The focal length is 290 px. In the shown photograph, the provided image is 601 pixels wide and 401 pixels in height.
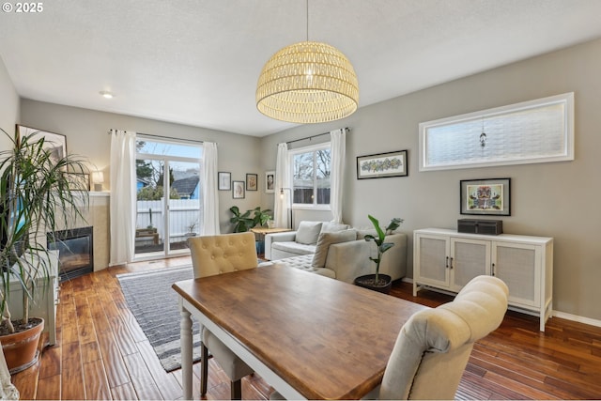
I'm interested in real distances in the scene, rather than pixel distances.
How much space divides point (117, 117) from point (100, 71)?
1899mm

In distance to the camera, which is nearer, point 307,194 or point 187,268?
point 187,268

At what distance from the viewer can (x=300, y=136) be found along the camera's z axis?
5.74 metres

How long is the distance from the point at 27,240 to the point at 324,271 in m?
2.39

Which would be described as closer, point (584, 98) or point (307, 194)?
point (584, 98)

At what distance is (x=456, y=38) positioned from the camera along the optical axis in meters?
2.60

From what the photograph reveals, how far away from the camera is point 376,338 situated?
102 centimetres

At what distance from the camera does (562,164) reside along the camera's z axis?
282cm

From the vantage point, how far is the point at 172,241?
5.68m

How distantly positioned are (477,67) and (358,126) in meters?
1.80

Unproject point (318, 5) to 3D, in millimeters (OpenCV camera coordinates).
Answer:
(138, -1476, 2164)

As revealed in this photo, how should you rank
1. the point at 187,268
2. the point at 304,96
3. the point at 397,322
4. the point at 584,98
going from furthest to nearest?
the point at 187,268
the point at 584,98
the point at 304,96
the point at 397,322

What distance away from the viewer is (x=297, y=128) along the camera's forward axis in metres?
5.80

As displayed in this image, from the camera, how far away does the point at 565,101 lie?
280 centimetres

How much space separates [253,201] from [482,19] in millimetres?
5342

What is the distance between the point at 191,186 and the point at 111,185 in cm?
141

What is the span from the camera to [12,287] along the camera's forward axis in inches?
86.4

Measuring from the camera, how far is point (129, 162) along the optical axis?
16.4 ft

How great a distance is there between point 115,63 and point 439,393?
12.8 feet

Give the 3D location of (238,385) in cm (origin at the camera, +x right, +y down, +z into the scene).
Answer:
(-30, 91, 142)

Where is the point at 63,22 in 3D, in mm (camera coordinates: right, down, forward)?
(-1974, -1485, 2385)

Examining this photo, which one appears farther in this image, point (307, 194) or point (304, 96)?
point (307, 194)

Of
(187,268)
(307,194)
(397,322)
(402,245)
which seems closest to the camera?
(397,322)
